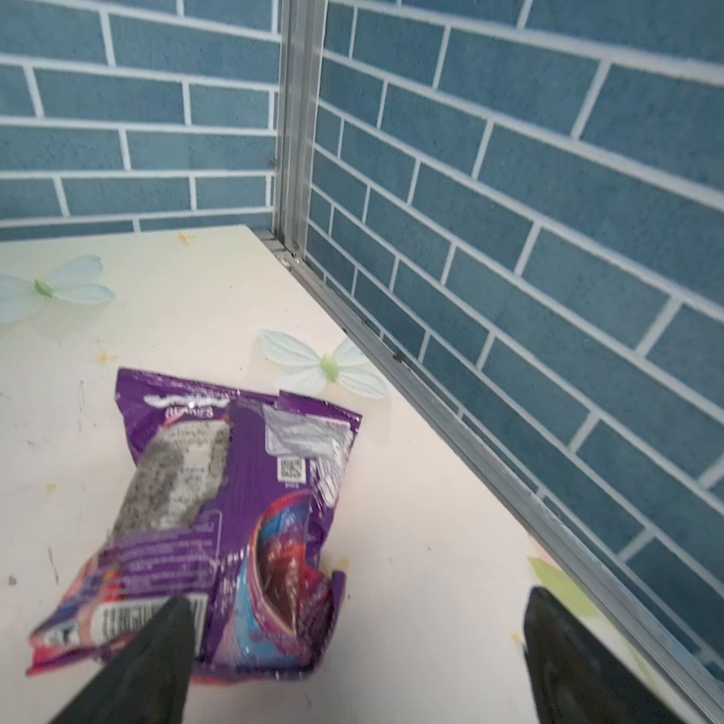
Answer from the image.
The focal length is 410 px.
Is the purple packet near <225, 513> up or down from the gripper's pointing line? Down
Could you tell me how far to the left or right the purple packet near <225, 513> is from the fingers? Left: 45 millimeters
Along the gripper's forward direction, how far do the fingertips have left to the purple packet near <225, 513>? 54 millimeters
